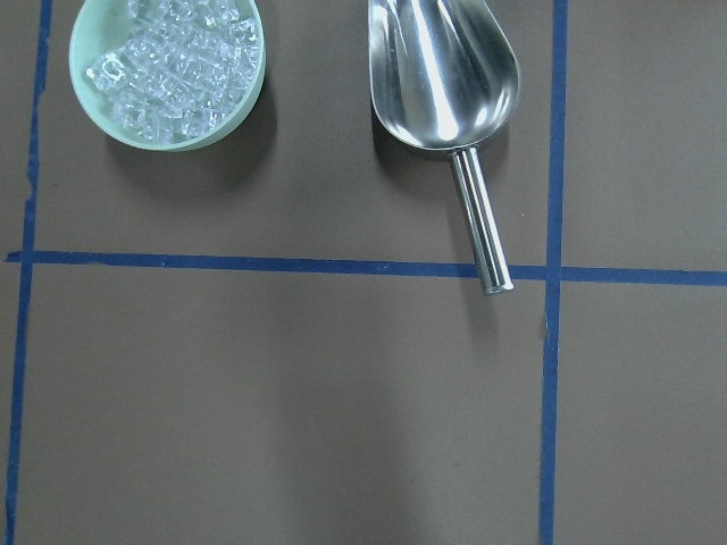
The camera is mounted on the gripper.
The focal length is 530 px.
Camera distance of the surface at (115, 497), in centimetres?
39.6 centimetres
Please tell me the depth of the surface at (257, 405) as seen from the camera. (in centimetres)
38.8 centimetres
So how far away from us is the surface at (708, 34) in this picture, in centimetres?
36.7 centimetres
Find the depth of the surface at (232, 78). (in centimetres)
36.2 centimetres
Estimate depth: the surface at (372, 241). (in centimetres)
38.5 centimetres
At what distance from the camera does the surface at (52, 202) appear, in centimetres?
41.1 centimetres
